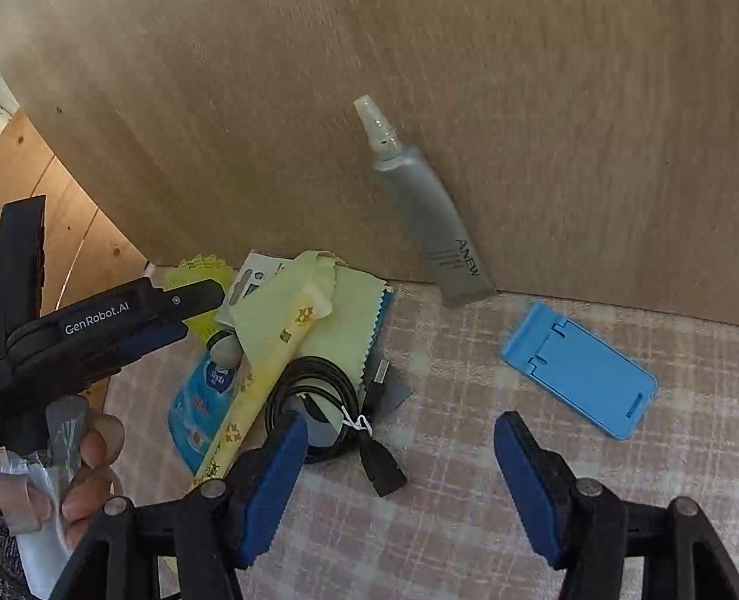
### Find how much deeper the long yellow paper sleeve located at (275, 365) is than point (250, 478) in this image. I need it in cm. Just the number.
11.5

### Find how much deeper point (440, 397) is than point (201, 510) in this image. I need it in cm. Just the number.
11.3

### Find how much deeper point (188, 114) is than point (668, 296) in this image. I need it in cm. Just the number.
2.3

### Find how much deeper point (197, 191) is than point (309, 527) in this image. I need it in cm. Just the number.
3.4

